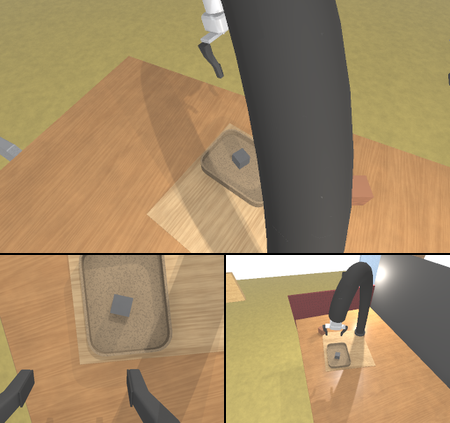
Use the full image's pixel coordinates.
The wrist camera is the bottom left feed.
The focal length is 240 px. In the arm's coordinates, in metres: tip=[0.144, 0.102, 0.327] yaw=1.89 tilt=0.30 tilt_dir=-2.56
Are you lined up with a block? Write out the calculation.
Block: pixel (121, 305)
Going straight down, the gripper lands at: (107, 339)
Gap right in the image: about 0.027 m
Gap up in the image: about 0.060 m
Image right, in the arm's axes = (cos(yaw), sin(yaw)) = (cos(1.89), sin(1.89)) = (-0.314, 0.949)
Image up, in the arm's axes = (-sin(yaw), cos(yaw)) = (-0.949, -0.314)
Move = gap right * image right + gap up * image up = 0.027 * (-0.314, 0.949) + 0.060 * (-0.949, -0.314) = (-0.065, 0.007) m
Goal = tip + move = (0.144, 0.102) + (-0.065, 0.007) = (0.079, 0.109) m
Length of the move = sqrt((-0.065)^2 + 0.007^2) = 0.065 m
Lined up (within 0.02 m)? 0.065 >= 0.02, so no
